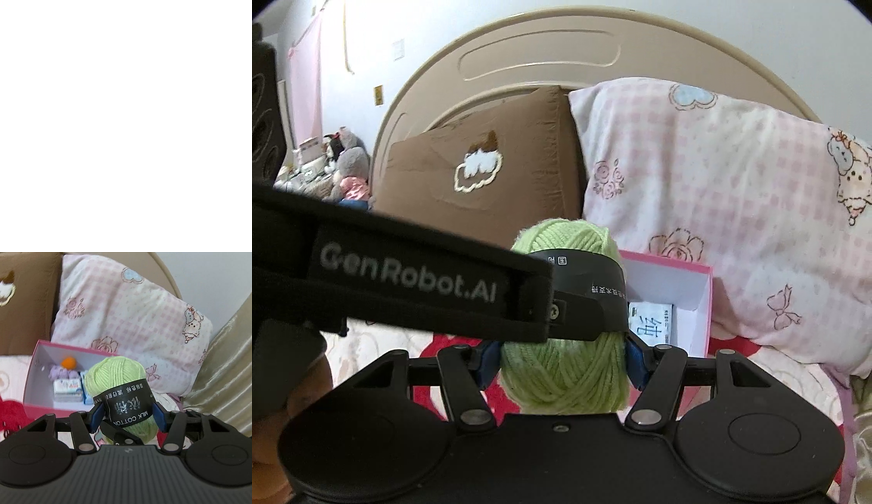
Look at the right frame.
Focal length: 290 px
Prompt: Can you tell me whether the yarn ball at column 563, row 384 or the beige headboard at column 538, row 51 is closer to the camera?
Response: yarn ball

Prompt: For my depth test, please say which of pixel column 445, row 62 and pixel column 736, row 204 is the farther object.
Response: pixel column 445, row 62

Prompt: Q: distance between pixel column 436, row 152 and the yarn ball at column 563, row 384? Give it in m. Round it. Leave out the unit.
Response: 0.70

Prompt: When you look at this photo, can you tell me which of the two, pixel column 619, row 161 or pixel column 436, row 152, is positioned farther away from the camera that took it?
Response: pixel column 436, row 152

Prompt: the camera and pixel column 755, row 295 more than 0.2 meters apart?
Response: yes

Prompt: Which is further into the scene, pixel column 722, row 379 or pixel column 691, row 143?
Response: pixel column 691, row 143

